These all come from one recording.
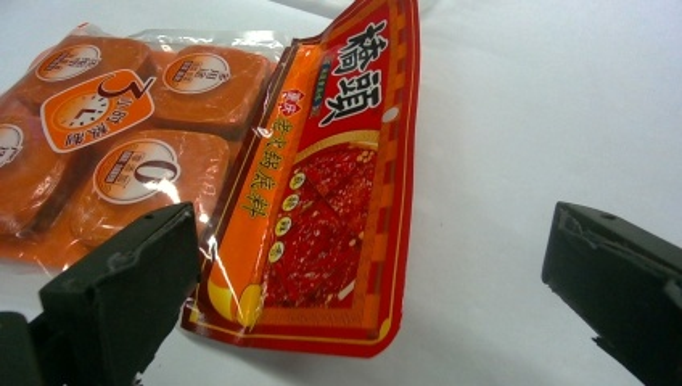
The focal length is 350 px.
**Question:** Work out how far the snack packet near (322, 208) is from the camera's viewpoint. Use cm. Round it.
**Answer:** ~13 cm

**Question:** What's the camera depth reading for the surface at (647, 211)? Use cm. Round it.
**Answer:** ~16 cm

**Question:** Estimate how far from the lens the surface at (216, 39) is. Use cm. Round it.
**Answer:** ~25 cm

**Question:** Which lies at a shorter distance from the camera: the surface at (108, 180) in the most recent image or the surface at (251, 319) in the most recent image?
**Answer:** the surface at (251, 319) in the most recent image

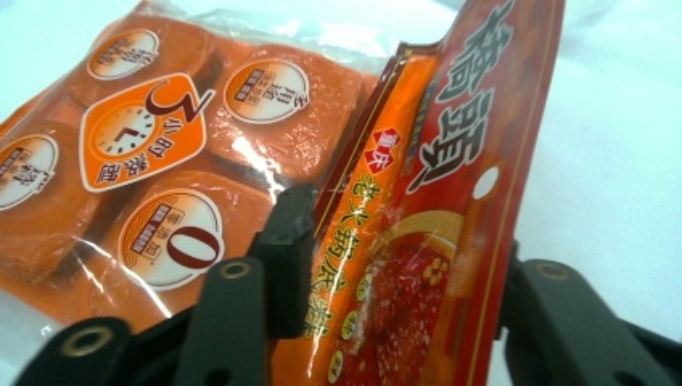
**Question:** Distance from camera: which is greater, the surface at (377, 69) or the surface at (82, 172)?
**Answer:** the surface at (377, 69)

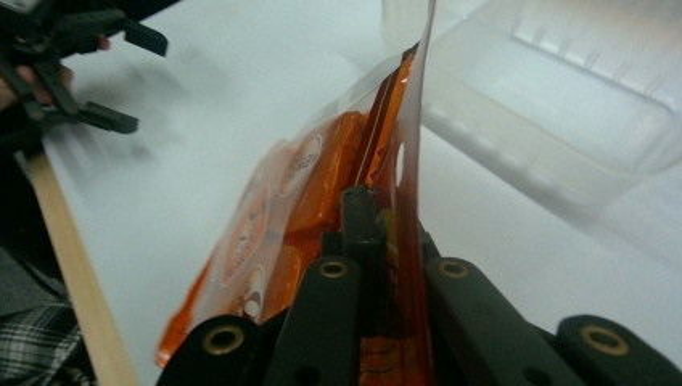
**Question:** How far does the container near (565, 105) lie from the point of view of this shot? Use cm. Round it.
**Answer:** ~30 cm

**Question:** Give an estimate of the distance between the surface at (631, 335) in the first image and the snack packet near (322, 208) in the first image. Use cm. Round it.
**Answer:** ~9 cm

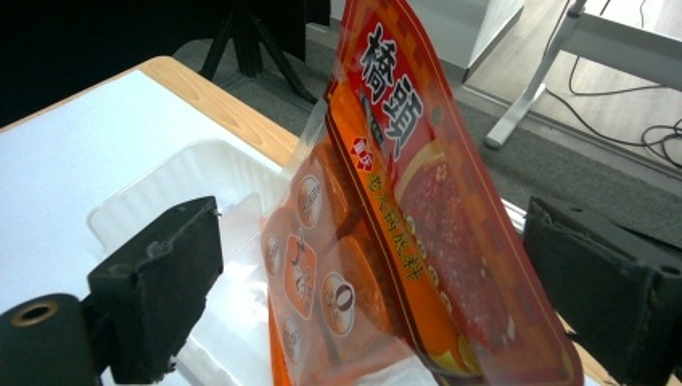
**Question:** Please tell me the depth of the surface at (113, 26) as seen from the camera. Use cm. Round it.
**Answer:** ~113 cm

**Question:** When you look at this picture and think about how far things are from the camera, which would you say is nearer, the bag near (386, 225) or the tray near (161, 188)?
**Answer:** the bag

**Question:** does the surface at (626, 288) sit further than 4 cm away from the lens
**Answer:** yep

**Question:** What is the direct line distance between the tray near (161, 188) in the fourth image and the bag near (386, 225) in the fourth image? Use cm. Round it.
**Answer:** ~23 cm

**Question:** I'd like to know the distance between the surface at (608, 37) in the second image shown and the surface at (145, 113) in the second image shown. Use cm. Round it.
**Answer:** ~22 cm

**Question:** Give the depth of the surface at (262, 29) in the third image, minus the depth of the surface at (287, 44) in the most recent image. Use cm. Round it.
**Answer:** -106 cm

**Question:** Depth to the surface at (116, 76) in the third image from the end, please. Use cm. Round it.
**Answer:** ~16 cm

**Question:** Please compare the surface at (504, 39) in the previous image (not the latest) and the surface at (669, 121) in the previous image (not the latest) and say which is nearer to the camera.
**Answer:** the surface at (669, 121) in the previous image (not the latest)

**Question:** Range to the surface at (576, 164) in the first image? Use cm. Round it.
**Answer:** ~18 cm

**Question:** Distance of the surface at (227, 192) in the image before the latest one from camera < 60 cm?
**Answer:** yep

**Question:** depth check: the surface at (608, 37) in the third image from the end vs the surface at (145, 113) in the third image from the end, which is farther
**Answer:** the surface at (608, 37) in the third image from the end

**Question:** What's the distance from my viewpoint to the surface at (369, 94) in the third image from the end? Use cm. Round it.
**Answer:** ~15 cm

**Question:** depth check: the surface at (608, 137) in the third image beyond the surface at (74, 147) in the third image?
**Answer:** nope

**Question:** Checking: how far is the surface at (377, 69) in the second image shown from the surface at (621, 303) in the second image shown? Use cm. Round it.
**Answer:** ~14 cm

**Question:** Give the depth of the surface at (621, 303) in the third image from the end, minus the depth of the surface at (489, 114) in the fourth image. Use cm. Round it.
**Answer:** -139 cm

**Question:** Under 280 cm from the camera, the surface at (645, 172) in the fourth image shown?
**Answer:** yep

